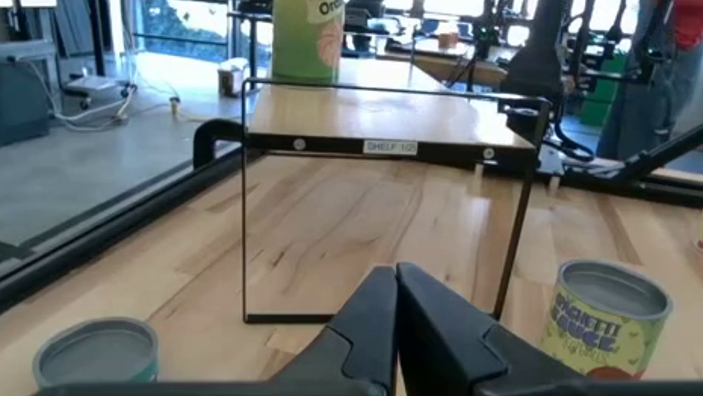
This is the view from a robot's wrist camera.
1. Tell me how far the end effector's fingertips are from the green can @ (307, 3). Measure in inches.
Approximately 14.6 inches.
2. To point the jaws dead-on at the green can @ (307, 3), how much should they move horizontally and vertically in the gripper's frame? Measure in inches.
Left by 1.8 inches, up by 2.8 inches.
